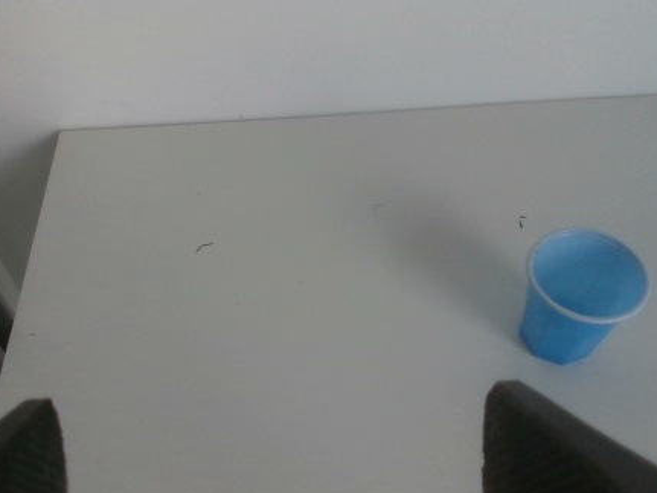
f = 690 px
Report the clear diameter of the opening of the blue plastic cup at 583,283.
58 millimeters.
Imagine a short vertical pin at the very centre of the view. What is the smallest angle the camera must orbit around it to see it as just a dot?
39 deg.
